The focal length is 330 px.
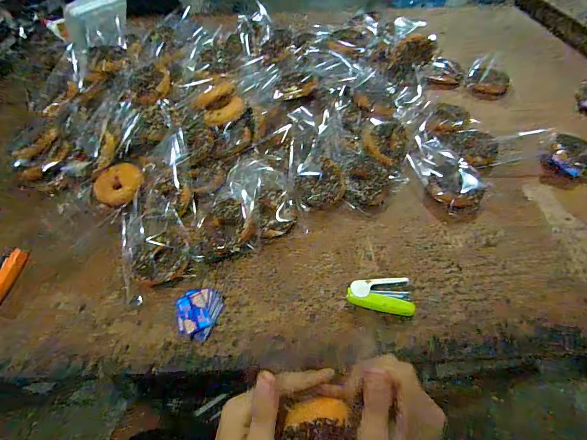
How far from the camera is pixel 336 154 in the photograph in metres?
0.603

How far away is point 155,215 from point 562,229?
653 mm

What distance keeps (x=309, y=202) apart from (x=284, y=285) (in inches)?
6.05

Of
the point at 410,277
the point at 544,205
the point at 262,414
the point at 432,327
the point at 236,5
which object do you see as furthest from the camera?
the point at 236,5

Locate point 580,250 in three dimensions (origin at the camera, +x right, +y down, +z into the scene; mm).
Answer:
(436, 46, 509)

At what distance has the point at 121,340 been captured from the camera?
447 millimetres

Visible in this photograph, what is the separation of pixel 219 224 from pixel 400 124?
1.242 ft

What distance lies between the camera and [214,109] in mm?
626

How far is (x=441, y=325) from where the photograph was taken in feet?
1.450

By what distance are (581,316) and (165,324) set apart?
0.550 metres

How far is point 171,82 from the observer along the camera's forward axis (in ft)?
2.183

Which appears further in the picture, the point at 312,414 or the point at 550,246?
the point at 550,246

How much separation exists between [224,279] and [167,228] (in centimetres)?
12.8

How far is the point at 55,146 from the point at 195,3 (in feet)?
3.551

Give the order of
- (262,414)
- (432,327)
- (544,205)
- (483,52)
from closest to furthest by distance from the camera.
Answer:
(262,414) → (432,327) → (544,205) → (483,52)

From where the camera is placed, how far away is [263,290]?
1.571 feet

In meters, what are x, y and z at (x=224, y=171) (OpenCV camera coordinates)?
(-0.124, -0.089, 0.605)

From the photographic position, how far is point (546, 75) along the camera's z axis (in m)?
0.856

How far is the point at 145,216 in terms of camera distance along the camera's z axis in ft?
1.762

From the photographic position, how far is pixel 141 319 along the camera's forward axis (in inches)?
18.25

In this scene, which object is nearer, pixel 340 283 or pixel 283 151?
pixel 340 283

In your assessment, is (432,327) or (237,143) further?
(237,143)

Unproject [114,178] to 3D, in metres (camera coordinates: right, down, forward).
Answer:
(-0.304, -0.071, 0.566)
